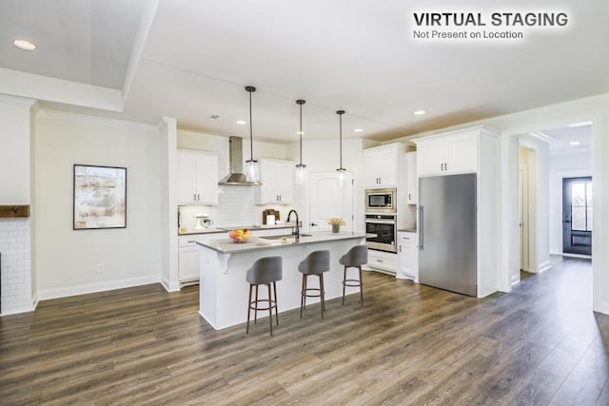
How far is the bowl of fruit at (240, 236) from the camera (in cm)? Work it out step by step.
Edge pixels: (228, 236), (250, 234)
Real size ≈ 26.7 cm
Size in the image = √((250 − 228)² + (236 − 234)²) = 22 px
Focal length ≈ 300 px
Distance from the camera = focal length × real size / size in the image = 300 × 26.7 / 22 = 364.1 cm
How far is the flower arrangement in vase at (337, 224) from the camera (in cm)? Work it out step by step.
Edge pixels: (327, 222), (345, 222)
Real size ≈ 26.7 cm
Size in the image = 345 − 327 = 18 px
Distance from the camera = focal length × real size / size in the image = 300 × 26.7 / 18 = 445.0 cm
